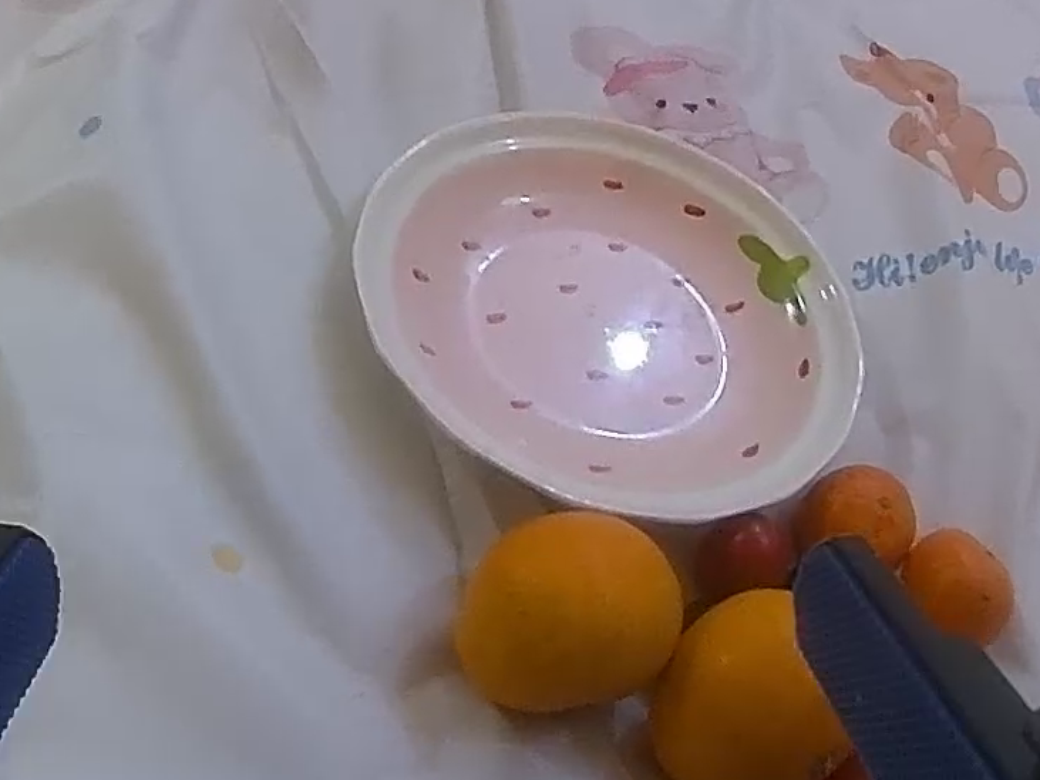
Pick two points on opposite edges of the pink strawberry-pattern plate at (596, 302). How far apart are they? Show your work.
Actual size: about 19.8 cm
Edges: (377, 183), (841, 445)
Apparent size = sqrt((841 - 377)^2 + (445 - 183)^2) = 533 px
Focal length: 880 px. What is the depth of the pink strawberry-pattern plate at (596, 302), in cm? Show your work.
Distance from the camera = focal length * actual size / apparent size = 880 * 19.8 / 533 = 32.7 cm
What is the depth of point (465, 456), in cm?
27.9
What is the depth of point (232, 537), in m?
0.240
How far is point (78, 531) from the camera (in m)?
0.225
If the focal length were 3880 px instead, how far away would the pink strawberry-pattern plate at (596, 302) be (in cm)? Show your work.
Distance from the camera = focal length * actual size / apparent size = 3880 * 19.8 / 533 = 144.1 cm
